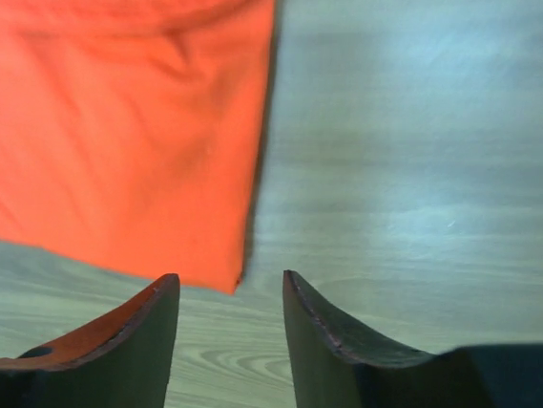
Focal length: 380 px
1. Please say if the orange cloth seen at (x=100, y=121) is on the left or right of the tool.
left
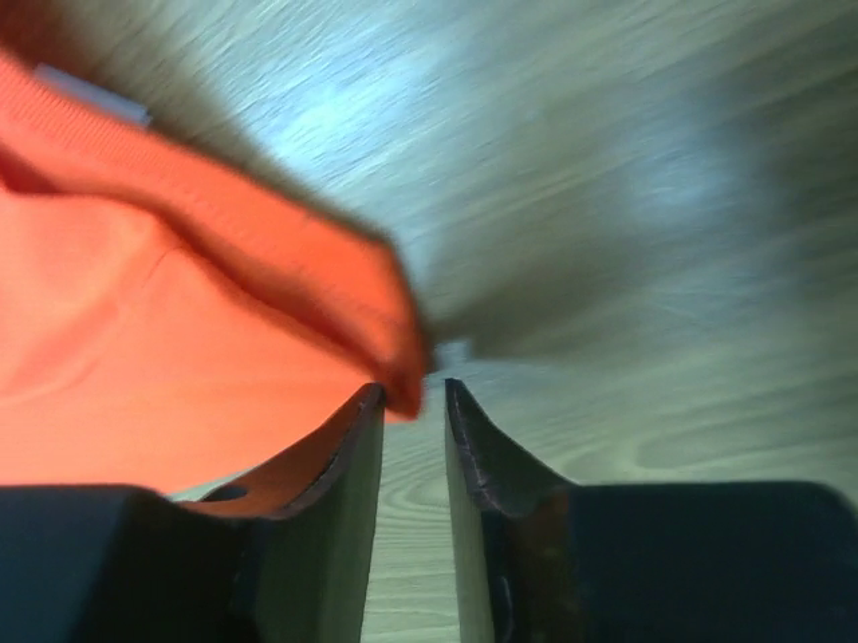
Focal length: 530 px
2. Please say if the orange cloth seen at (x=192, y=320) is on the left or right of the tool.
left
